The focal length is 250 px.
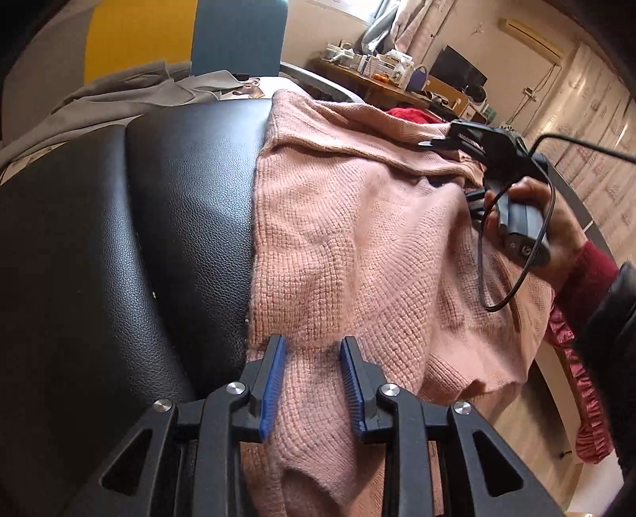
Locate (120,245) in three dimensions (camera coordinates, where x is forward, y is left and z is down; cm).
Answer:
(12.3, 12.7, -2.0)

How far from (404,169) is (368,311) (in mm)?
195

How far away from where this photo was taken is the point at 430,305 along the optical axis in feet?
0.405

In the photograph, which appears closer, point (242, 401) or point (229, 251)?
point (242, 401)

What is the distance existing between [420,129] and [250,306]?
34.0 centimetres

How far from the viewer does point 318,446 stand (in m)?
0.087

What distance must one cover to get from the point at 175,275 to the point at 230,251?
0.123ft

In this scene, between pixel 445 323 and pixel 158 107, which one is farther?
pixel 158 107

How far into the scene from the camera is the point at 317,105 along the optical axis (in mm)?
251

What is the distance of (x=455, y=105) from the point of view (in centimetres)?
140.0

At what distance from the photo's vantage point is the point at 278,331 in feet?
0.386

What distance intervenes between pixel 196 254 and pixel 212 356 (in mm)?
65

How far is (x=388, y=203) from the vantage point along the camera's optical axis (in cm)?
20.3

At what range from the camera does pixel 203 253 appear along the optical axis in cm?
14.0

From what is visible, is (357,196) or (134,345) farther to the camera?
(357,196)

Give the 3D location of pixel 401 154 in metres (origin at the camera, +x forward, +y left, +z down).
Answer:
(0.268, -0.113, -0.155)

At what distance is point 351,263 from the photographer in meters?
0.142

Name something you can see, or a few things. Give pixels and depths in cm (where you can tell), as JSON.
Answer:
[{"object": "red garment", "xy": [413, 115], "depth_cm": 39.3}, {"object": "cluttered desk", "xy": [397, 75], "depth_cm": 100.8}, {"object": "grey garment", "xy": [131, 92]}, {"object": "black leather seat", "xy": [119, 238], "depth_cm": 12.6}, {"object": "pink knitted sweater", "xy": [357, 254], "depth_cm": 15.5}, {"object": "pink ruffled cloth", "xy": [584, 397]}]
